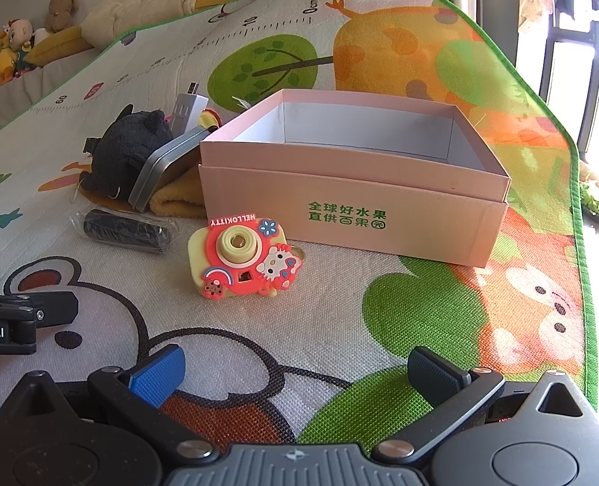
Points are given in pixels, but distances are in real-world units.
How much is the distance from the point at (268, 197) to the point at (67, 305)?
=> 142 millimetres.
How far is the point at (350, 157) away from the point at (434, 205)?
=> 58 millimetres.
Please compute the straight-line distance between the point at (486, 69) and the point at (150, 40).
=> 728 millimetres.
